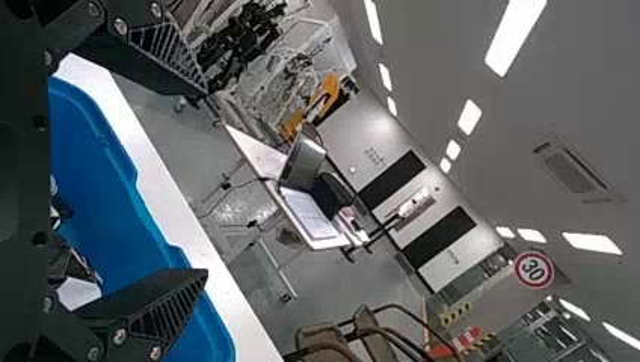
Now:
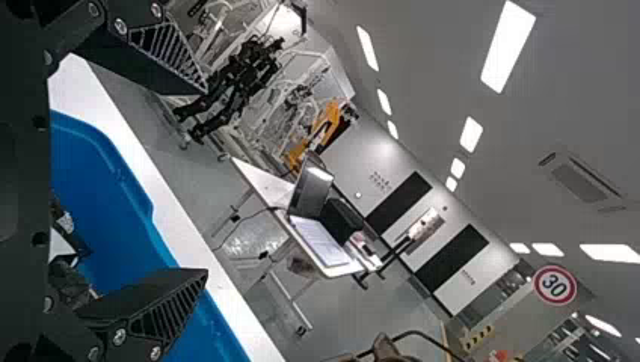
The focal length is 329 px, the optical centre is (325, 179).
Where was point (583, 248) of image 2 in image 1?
[565, 236]
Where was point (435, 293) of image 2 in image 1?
[419, 270]
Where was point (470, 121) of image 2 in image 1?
[469, 103]
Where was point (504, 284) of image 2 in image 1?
[487, 265]
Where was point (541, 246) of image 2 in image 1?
[525, 232]
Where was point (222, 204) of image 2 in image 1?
[213, 171]
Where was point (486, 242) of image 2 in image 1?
[474, 224]
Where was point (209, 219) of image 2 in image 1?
[199, 185]
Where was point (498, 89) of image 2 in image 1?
[502, 73]
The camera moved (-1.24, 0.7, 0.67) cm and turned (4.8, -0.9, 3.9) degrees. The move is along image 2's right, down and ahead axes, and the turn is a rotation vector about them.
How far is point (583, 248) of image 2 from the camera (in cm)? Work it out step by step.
Match in image 1: (565, 236)
Lens distortion: small
Corrected for the turn = (565, 236) rotated by (-4.8, 0.9, -3.9) degrees = (581, 248)
Disparity in x = 581 − 583 = -2 px, too small to triangulate
Estimated depth ≈ 496.1 cm
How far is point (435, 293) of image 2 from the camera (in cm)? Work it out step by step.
Match in image 1: (419, 270)
Lens distortion: small
Corrected for the turn = (419, 270) rotated by (-4.8, 0.9, -3.9) degrees = (434, 294)
Disparity in x = 434 − 435 = -1 px, too small to triangulate
Estimated depth ≈ 870.8 cm
